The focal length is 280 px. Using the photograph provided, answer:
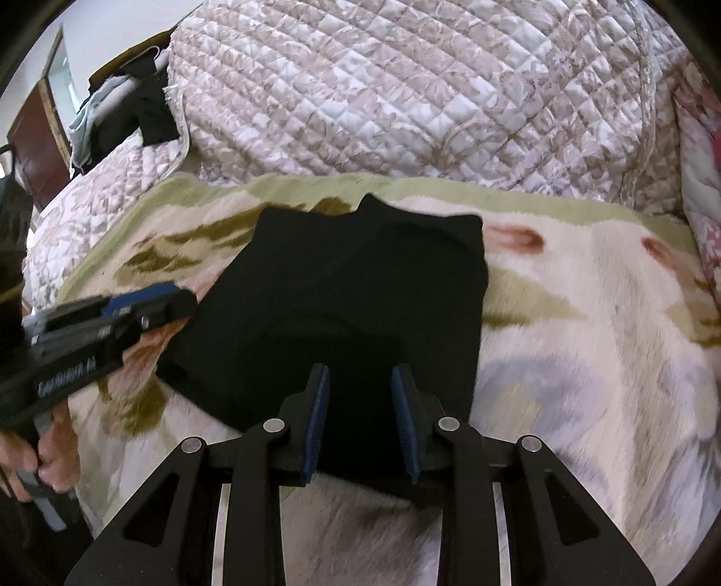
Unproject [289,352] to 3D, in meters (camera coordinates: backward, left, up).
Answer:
(-0.151, 0.039, -0.028)

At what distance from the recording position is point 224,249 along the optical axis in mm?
303

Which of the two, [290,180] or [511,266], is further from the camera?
[290,180]

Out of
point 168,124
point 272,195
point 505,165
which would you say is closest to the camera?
point 505,165

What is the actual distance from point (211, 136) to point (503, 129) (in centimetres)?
47.0

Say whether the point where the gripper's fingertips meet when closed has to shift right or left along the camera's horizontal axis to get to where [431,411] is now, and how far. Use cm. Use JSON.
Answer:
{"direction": "right", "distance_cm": 2.3}

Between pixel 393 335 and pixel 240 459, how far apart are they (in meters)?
0.104

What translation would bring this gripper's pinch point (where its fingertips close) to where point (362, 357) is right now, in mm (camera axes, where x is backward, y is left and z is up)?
(-14, -1, 8)

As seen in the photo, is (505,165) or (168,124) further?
(168,124)

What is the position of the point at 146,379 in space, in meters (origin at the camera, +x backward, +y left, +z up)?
(-0.189, 0.191, -0.070)

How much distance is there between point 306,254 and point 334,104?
260 millimetres

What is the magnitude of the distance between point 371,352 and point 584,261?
0.682ft

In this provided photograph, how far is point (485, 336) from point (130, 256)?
465mm

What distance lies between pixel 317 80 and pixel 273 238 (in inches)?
10.69

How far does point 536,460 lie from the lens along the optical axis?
57 mm

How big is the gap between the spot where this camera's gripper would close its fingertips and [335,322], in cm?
4.2

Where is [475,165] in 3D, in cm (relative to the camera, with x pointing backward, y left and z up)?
(-30.2, -14.9, 17.5)

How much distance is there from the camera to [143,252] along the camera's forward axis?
282 millimetres

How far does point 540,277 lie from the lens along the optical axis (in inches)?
7.02

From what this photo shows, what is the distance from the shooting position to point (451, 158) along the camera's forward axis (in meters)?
0.304

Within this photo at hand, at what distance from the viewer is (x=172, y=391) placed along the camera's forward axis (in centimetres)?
17.2

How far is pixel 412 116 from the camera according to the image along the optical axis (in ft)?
0.936

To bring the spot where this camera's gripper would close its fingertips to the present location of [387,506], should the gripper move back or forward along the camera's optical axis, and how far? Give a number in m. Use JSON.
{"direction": "back", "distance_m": 0.019}

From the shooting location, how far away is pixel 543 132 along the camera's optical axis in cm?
23.4

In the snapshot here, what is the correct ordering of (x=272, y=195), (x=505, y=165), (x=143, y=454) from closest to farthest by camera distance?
(x=143, y=454) → (x=505, y=165) → (x=272, y=195)

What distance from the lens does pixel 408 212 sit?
0.222 m

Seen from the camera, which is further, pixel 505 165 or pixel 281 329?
pixel 505 165
